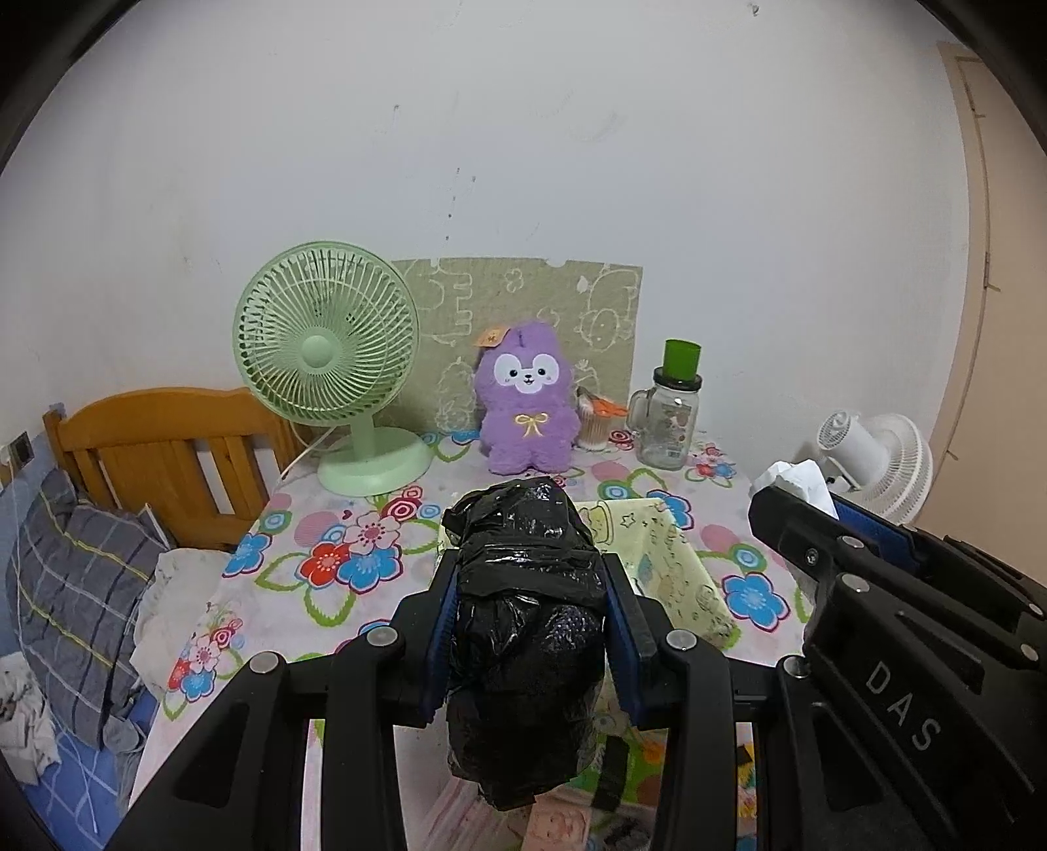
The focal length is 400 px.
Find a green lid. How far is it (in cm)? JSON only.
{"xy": [681, 353], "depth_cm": 50.5}
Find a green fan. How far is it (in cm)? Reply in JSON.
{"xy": [325, 329], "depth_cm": 35.3}
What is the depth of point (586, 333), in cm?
61.6
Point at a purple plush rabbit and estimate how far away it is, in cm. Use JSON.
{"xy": [532, 423], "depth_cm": 53.5}
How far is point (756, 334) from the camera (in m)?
0.63
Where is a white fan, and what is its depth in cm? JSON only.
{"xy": [859, 447], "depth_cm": 56.8}
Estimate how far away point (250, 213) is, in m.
0.44
